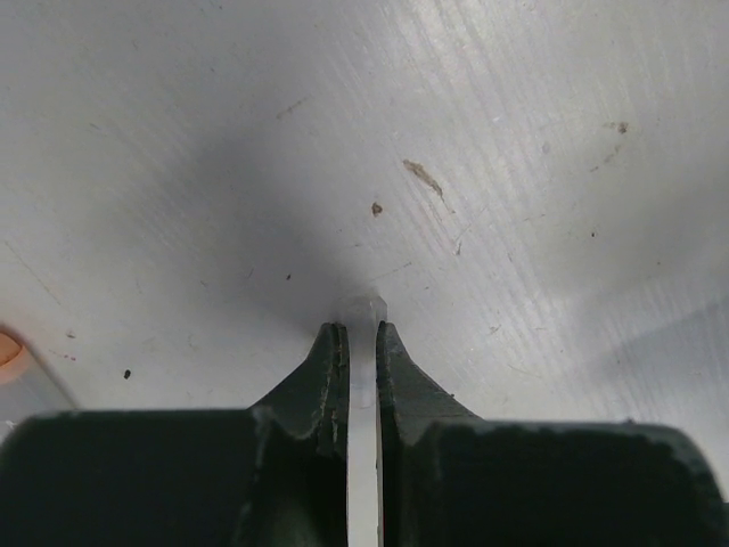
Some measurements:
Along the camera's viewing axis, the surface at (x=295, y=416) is 0.07 metres out.
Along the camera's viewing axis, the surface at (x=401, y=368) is 0.10 metres out.
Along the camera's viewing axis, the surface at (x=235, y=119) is 0.12 metres out.
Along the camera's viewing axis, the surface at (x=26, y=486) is 0.03 metres out.
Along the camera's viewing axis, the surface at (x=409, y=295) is 0.15 metres out.
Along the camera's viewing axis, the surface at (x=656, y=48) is 0.11 metres out.
